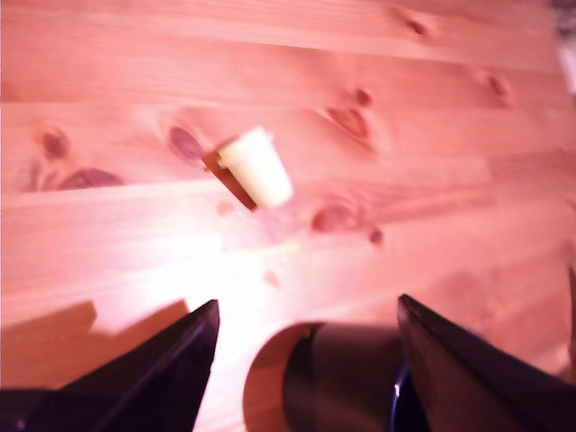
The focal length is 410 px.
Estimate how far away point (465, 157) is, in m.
0.37
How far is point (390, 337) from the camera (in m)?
0.20
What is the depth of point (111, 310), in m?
0.21
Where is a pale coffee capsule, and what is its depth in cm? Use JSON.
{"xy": [256, 166], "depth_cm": 23.3}
